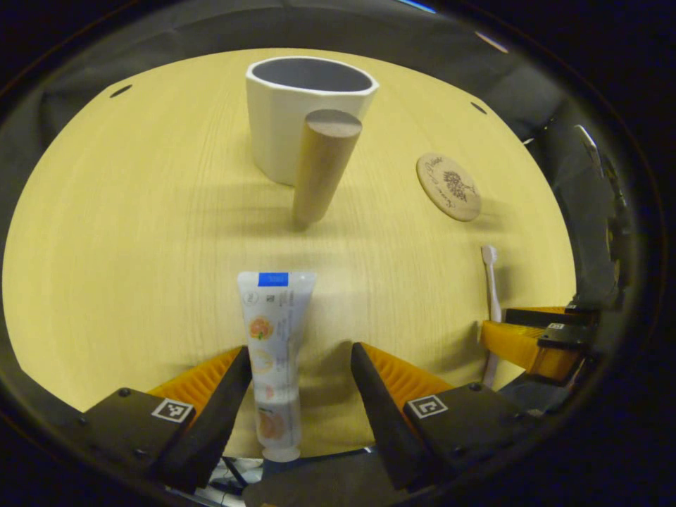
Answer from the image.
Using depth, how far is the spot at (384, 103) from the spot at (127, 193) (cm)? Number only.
33.3

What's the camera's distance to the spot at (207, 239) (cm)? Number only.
14.1

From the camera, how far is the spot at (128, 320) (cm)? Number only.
10.5

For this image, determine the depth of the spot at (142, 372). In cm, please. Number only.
9.7

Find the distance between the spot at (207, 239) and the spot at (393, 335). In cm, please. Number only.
16.2

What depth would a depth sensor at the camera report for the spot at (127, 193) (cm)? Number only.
12.7

